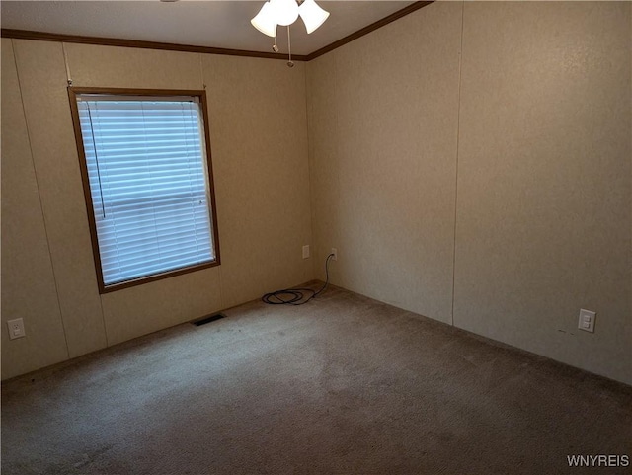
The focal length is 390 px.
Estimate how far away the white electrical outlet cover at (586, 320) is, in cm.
228.3
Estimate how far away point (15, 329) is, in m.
2.588
